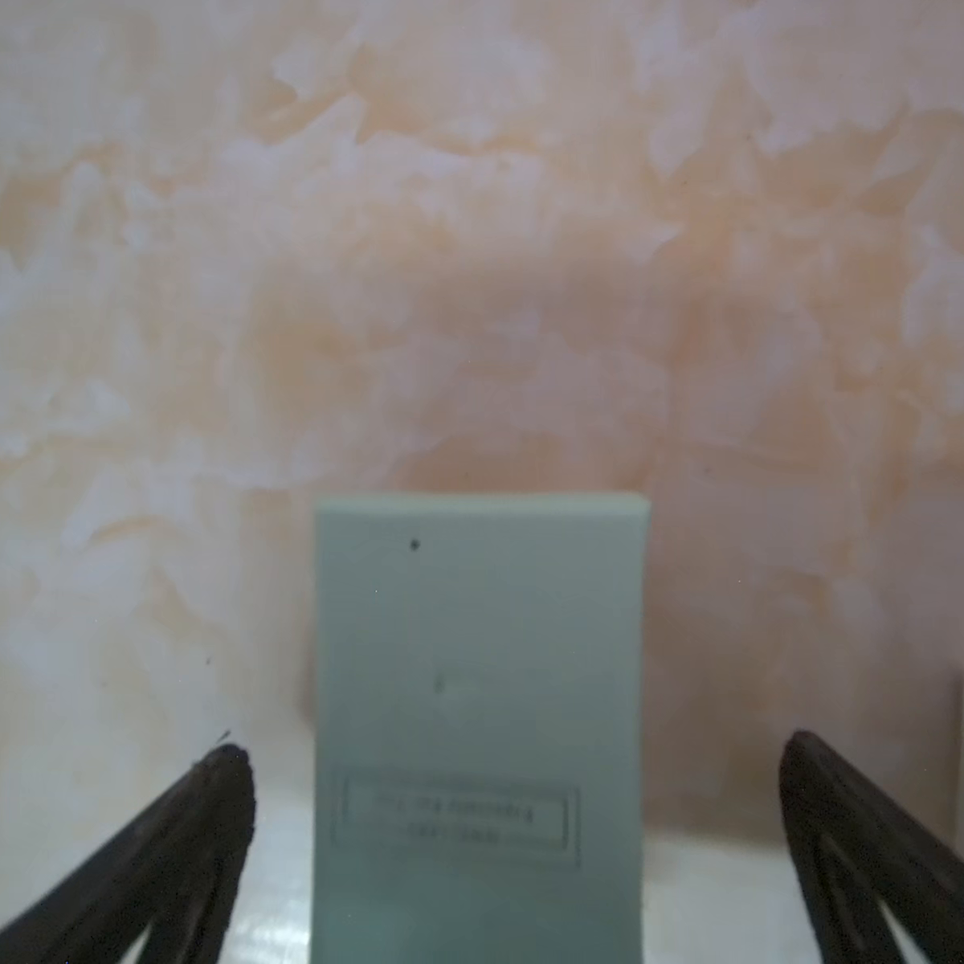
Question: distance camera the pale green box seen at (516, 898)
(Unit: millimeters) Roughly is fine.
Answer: Estimated at 74mm.

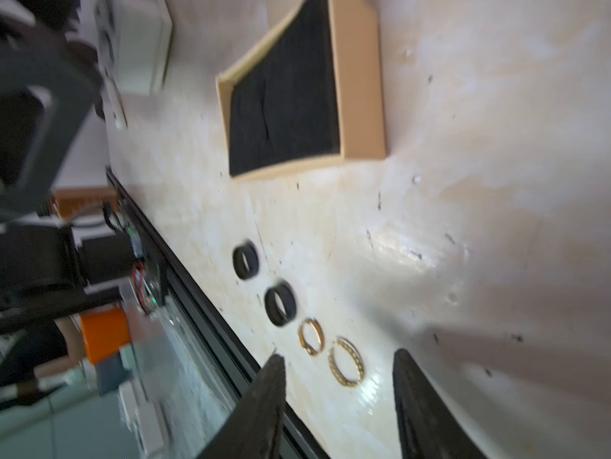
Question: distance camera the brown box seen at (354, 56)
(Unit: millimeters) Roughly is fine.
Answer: Estimated at 84mm.

